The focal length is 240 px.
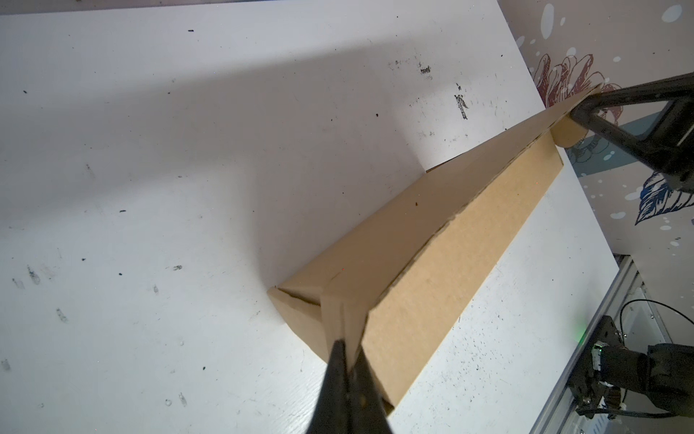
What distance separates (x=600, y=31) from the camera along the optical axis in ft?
1.702

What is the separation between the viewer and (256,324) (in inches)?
10.04

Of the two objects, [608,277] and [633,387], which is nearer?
[633,387]

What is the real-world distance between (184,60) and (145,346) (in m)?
0.276

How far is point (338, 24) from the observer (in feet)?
1.222

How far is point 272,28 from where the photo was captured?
1.069ft

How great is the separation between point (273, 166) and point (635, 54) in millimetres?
744

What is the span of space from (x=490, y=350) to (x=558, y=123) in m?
0.315

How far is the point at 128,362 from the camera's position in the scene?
211 mm

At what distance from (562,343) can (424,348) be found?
50.1 cm

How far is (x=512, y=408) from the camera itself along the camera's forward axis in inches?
14.75

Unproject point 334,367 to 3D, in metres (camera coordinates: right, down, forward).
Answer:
(-0.003, 0.046, 0.077)

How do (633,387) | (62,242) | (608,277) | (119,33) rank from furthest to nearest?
(608,277)
(633,387)
(119,33)
(62,242)

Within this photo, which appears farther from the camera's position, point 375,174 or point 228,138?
point 375,174

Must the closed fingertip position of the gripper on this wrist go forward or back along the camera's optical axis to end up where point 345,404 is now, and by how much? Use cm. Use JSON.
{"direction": "back", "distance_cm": 2.8}

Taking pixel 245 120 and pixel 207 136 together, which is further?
pixel 245 120

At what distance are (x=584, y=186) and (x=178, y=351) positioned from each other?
0.907m

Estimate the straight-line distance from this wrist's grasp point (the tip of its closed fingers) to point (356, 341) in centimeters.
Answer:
0.9

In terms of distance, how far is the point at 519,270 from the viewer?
1.439ft

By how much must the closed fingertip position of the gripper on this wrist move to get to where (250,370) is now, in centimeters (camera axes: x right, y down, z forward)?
(-9.5, 9.9, 15.1)

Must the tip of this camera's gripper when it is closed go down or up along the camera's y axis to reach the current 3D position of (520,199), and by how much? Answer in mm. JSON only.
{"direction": "up", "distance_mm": 61}

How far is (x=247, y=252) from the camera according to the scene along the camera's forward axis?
0.264 metres

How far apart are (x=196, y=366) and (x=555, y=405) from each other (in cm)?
55.5

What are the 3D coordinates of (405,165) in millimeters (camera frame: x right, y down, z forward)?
(92, -66, 376)

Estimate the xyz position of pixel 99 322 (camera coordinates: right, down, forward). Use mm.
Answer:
(-209, 88, 208)

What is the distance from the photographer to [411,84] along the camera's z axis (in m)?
0.414

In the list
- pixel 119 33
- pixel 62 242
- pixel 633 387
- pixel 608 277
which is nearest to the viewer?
pixel 62 242
